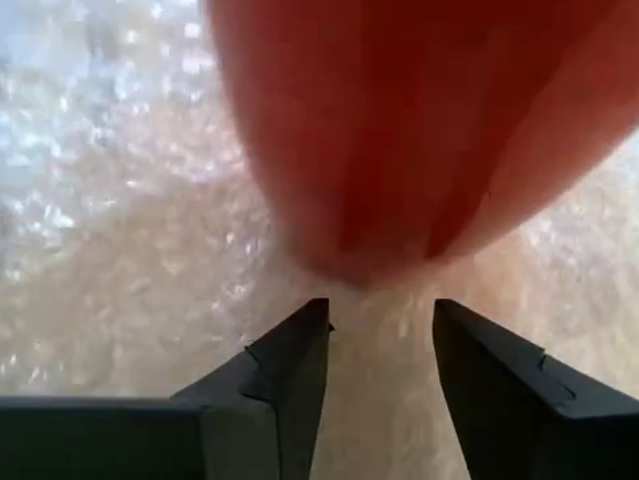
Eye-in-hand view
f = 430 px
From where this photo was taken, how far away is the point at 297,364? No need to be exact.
3 inches
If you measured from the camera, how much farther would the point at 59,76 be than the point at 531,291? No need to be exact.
1 inch
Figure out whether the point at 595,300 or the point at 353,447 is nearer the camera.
the point at 353,447
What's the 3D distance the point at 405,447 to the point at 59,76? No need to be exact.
6 inches
